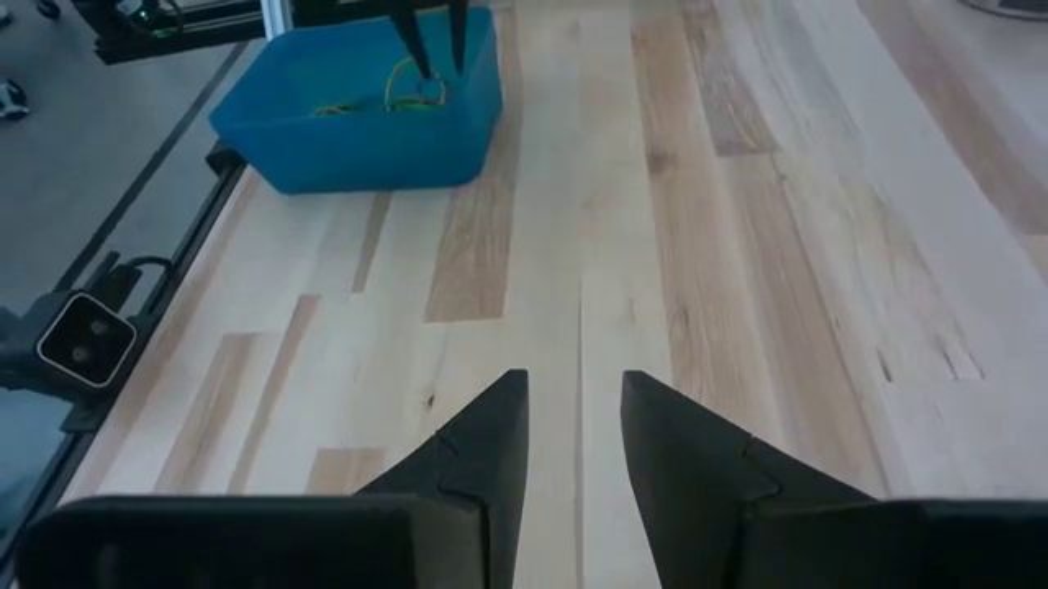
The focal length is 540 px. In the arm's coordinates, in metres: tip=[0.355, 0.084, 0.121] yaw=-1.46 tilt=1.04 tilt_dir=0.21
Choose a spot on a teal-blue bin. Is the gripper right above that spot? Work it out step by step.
Teal-blue bin: at (369, 149)
Going straight down, the gripper lands at: (611, 553)
Offset right in the image ≈ -0.137 m
Offset up in the image ≈ 0.246 m
Image right, in the arm's axes = (cos(yaw), sin(yaw)) = (cos(-1.46), sin(-1.46)) = (0.111, -0.994)
Image up, in the arm's axes = (-sin(yaw), cos(yaw)) = (0.994, 0.111)
Move = offset right × image right + offset up × image up = -0.137 × (0.111, -0.994) + 0.246 × (0.994, 0.111) = (0.229, 0.163) m
Goal = tip + move = (0.355, 0.084) + (0.229, 0.163) = (0.584, 0.247) m
Length of the move = √(0.229² + 0.163²) = 0.281 m
Lined up (within 0.02 m)? 0.281 ≥ 0.02, so no
